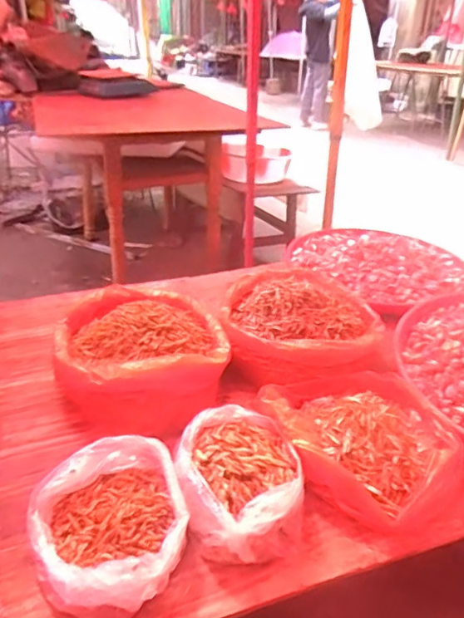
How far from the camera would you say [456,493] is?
0.712 m

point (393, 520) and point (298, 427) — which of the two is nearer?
point (393, 520)

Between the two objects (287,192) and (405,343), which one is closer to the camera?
(405,343)

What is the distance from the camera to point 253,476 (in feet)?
2.250

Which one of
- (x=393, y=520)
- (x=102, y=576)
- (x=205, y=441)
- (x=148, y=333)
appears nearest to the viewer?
(x=102, y=576)

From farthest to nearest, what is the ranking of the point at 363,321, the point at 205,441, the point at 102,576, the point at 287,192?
the point at 287,192 > the point at 363,321 > the point at 205,441 > the point at 102,576

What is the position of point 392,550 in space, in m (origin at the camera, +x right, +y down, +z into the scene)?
(0.216, 0.324, 0.649)

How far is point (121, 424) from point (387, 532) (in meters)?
0.436

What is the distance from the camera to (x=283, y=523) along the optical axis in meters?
0.645

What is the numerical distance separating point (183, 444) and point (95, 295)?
0.411m

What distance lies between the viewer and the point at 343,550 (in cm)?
65.5

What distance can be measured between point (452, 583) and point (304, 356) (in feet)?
2.079

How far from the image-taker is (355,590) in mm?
1088

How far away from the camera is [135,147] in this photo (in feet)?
6.294

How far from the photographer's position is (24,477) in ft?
2.476

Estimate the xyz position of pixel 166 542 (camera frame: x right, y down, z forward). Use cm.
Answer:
(-8.0, 28.7, 59.2)

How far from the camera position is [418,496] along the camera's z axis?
68.7 cm

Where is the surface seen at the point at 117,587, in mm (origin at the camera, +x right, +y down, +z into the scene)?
(-131, 319, 552)

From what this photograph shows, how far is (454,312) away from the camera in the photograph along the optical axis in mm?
1102

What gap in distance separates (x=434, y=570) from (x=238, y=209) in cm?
156.7

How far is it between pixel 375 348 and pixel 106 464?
19.76 inches

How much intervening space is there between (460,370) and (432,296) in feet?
1.024
